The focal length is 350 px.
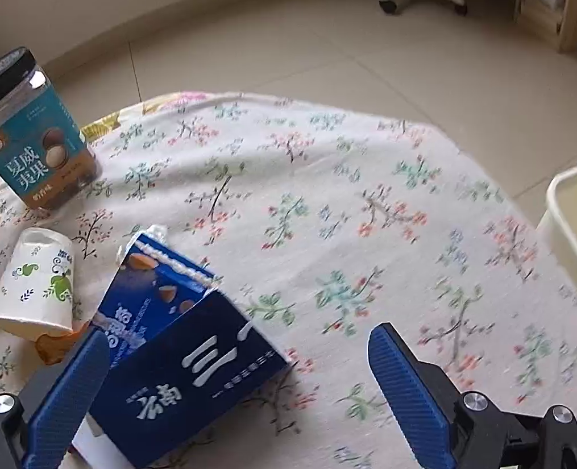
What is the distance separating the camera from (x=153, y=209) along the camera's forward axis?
0.961ft

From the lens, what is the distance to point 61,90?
1.098 m

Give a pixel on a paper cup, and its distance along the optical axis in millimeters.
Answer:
(36, 281), 208 millimeters

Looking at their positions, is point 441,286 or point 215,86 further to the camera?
point 215,86

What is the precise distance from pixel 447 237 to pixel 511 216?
68mm

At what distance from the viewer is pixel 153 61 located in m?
1.075

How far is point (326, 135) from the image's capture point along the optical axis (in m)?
0.327

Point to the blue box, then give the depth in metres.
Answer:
(184, 372), 0.164 metres

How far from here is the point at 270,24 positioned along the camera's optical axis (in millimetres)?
1108

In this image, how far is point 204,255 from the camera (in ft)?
0.868

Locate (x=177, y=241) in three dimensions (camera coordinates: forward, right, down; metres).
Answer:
(0.274, -0.090, 0.006)

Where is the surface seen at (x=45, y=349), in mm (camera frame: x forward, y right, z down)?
(212, -185, 90)

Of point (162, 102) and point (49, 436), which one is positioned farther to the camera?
point (162, 102)

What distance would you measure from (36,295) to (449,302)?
11.51 inches

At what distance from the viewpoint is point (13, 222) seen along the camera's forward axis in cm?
30.9

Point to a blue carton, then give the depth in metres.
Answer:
(149,281), 0.202 metres

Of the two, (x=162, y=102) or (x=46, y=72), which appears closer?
(x=162, y=102)

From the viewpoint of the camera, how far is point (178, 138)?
345 mm

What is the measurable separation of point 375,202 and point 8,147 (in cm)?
32.8

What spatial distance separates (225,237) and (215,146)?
0.345ft

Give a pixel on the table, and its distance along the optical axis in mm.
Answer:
[360, 213], 269 mm
